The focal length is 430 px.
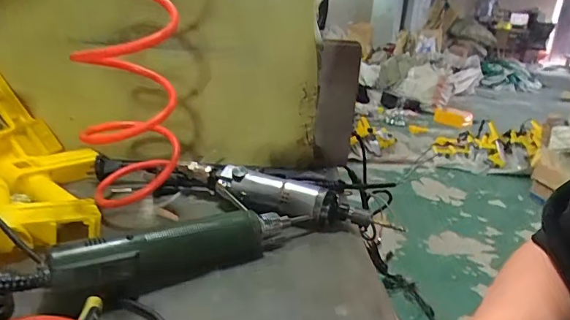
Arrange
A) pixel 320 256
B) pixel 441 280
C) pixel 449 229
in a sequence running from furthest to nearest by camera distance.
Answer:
pixel 449 229 → pixel 441 280 → pixel 320 256

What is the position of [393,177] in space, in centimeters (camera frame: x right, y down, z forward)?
(71.0, 11.7, 282.9)

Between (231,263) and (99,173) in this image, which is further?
(99,173)

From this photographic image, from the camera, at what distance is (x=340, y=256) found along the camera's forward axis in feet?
1.407

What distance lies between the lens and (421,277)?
1708mm

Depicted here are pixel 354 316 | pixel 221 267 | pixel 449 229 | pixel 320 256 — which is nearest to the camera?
pixel 354 316

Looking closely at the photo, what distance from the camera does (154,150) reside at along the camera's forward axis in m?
0.635

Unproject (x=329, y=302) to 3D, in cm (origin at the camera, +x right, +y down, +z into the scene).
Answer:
(3.7, 11.8, 35.8)

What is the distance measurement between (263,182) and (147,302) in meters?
0.205

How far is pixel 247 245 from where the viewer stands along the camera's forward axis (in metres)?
0.414

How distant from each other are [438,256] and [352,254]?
1610 mm

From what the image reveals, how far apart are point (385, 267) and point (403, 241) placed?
23.3 centimetres

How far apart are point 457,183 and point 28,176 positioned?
104.58 inches

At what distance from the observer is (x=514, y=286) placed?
31.1 cm

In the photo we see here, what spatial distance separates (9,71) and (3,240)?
0.304 metres

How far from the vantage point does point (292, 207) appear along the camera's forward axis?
1.561ft

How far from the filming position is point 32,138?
0.606 metres

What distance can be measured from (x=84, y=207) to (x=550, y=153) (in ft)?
8.682

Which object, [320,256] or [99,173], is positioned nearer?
[320,256]

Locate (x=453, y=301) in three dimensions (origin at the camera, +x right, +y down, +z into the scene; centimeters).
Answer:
(62.0, 52.0, 159.1)

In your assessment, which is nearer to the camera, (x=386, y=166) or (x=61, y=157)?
(x=61, y=157)

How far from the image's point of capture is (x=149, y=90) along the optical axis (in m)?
0.603

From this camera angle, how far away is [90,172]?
55.5cm
